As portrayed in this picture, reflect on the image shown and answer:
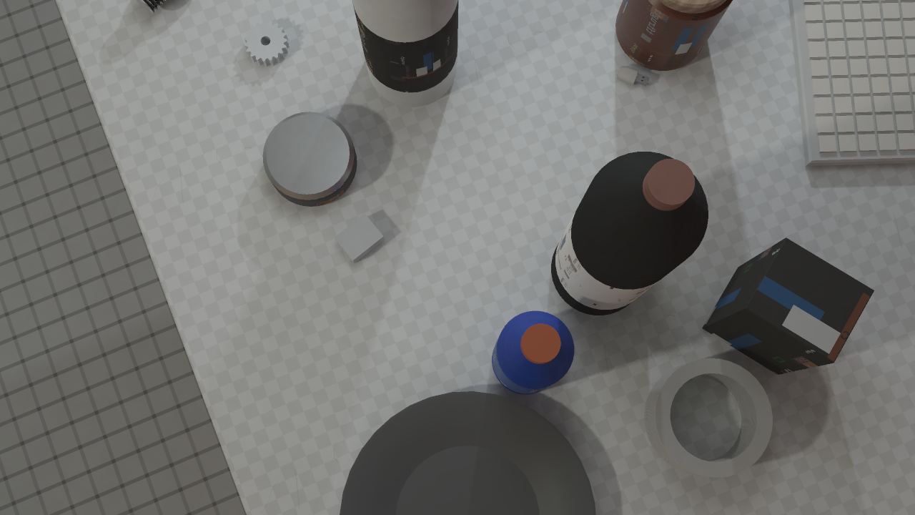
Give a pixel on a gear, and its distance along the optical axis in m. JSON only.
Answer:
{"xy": [265, 36], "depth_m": 0.944}

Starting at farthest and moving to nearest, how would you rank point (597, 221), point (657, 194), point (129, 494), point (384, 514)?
1. point (129, 494)
2. point (384, 514)
3. point (597, 221)
4. point (657, 194)

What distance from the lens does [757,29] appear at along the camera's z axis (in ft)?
3.158

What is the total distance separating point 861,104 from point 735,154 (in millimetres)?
127

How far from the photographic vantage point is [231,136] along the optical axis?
938mm

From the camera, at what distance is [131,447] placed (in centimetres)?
176.4

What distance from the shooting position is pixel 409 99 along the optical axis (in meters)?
0.925

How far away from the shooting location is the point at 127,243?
6.022 feet

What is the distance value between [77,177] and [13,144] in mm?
144

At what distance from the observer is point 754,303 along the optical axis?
774mm

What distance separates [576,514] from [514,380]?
158mm

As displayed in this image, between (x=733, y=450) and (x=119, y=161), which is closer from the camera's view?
(x=733, y=450)

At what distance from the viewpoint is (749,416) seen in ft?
2.841

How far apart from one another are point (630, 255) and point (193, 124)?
1.573 feet

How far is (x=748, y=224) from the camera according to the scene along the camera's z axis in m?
0.925

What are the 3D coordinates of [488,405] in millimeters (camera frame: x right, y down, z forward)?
(28, 133, 873)

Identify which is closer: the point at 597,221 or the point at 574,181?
the point at 597,221

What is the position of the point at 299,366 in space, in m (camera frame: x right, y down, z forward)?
(-0.145, 0.101, 0.897)

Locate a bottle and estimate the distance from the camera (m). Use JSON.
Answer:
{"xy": [629, 232], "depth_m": 0.654}
